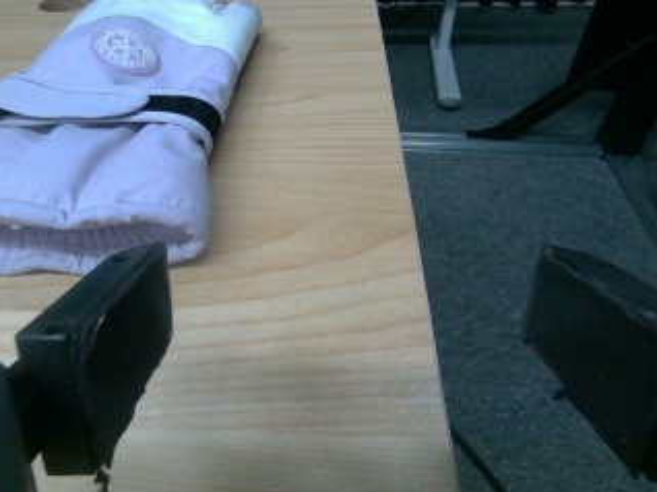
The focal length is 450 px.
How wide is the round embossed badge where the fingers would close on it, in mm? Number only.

31

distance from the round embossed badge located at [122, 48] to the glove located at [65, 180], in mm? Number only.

93

